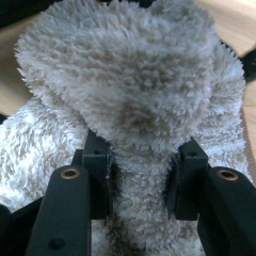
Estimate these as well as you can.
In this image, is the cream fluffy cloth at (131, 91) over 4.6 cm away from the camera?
yep
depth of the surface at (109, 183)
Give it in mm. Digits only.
82
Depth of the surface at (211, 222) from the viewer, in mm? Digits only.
70
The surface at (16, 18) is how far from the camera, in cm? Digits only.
21.8
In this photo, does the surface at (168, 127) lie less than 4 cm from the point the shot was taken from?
nope
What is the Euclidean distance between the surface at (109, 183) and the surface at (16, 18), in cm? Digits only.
21.3
